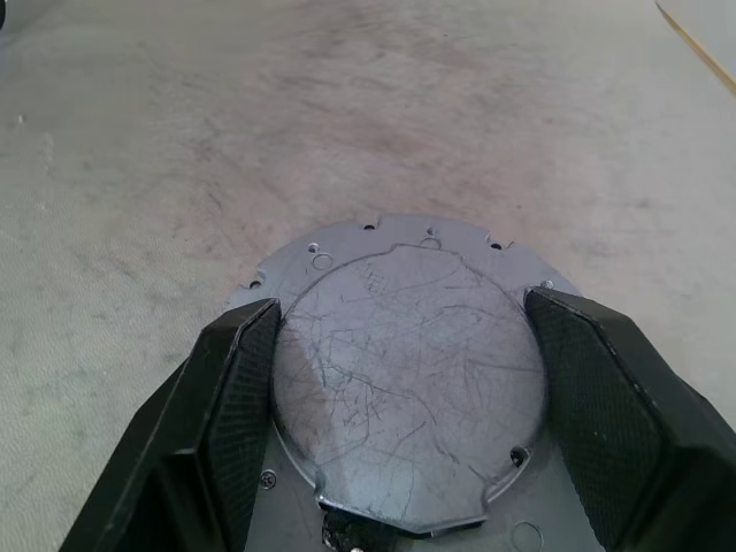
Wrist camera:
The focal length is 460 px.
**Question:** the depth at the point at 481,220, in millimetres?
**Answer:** Approx. 166 mm.

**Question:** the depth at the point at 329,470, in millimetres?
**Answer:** Approx. 81 mm.

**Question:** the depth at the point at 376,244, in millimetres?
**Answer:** Approx. 116 mm.

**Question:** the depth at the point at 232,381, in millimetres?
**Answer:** Approx. 71 mm.

